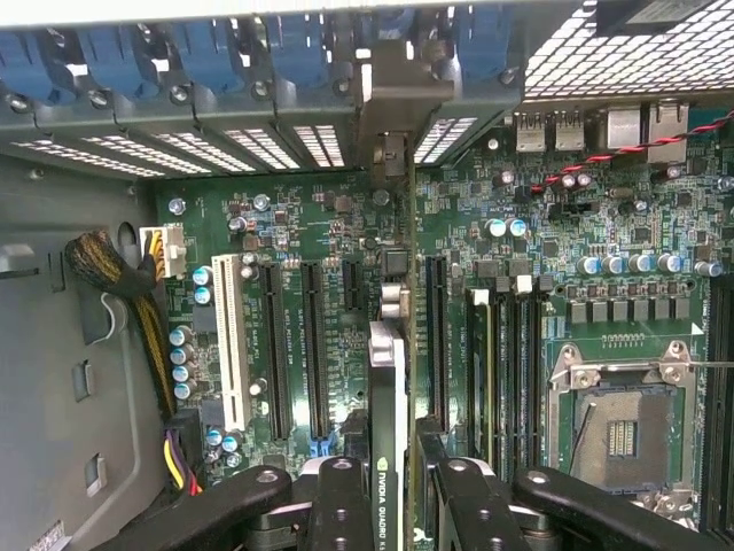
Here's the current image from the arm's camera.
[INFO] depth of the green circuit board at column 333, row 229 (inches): 8.8
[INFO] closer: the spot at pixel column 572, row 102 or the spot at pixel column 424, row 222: spot at pixel column 572, row 102
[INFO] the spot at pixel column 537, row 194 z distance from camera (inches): 8.1
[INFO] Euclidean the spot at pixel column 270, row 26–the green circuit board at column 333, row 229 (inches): 5.2
